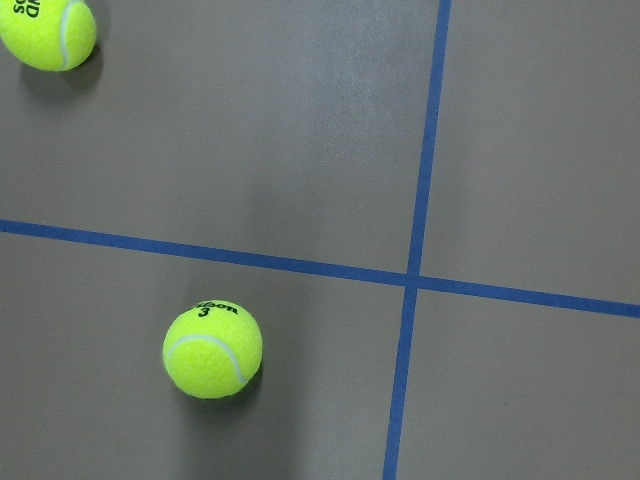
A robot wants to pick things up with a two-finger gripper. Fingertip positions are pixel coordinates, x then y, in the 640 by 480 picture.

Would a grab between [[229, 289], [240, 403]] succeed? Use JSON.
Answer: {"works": true}

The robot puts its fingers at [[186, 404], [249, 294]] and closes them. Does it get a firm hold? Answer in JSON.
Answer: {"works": true}

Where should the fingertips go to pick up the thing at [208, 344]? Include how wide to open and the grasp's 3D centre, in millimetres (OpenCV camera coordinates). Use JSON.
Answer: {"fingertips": [[189, 292], [244, 403]], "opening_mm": 88, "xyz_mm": [-74, 78, 331]}

